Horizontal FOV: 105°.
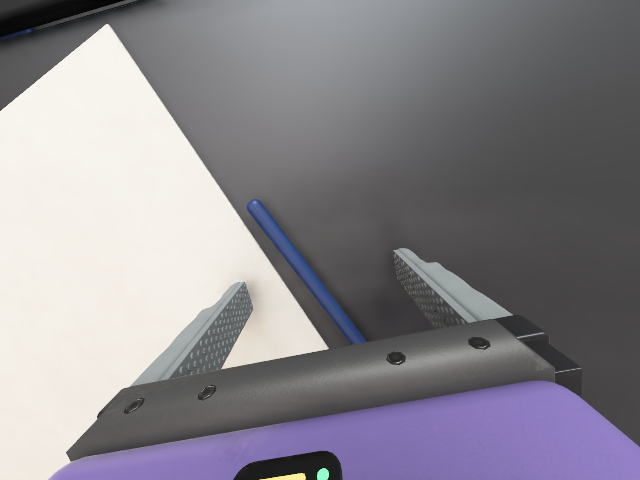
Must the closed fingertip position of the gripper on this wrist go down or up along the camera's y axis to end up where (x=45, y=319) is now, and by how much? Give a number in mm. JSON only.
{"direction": "down", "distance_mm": 36}

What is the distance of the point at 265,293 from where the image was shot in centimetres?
19.9

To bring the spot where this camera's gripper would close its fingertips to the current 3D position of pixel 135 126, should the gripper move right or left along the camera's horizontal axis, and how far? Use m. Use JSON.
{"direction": "left", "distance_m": 0.128}

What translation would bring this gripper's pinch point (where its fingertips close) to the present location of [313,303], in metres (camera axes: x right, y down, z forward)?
(-0.006, 0.022, 0.020)

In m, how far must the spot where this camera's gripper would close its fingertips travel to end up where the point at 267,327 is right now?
0.07

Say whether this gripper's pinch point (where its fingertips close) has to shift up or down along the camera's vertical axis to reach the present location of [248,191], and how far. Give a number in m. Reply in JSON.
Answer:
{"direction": "up", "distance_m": 0.066}

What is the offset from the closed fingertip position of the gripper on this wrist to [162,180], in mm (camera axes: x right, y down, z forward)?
(-115, -73, -5)

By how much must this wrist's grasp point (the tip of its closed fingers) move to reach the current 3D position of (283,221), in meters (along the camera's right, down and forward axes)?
(-0.029, -0.044, 0.004)

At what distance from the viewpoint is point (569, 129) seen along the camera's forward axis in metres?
0.17

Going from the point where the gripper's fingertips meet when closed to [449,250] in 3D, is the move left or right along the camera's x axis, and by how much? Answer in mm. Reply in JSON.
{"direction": "right", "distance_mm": 100}

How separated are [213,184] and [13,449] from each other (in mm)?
339

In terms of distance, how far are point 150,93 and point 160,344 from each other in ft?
0.64

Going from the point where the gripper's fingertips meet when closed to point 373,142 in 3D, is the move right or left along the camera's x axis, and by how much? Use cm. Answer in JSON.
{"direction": "right", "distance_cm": 3.7}

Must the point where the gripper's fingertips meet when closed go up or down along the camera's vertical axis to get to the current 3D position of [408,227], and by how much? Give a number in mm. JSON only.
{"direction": "up", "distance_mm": 40}

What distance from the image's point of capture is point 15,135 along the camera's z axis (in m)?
0.17

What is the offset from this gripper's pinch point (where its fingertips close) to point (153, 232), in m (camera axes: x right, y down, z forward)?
(-0.128, -0.036, 0.004)

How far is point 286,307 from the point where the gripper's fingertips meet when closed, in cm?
4.2

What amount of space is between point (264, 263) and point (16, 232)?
0.19 metres

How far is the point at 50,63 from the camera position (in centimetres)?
16.3

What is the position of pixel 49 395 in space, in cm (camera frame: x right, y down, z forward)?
(-24.8, 14.3, 22.5)
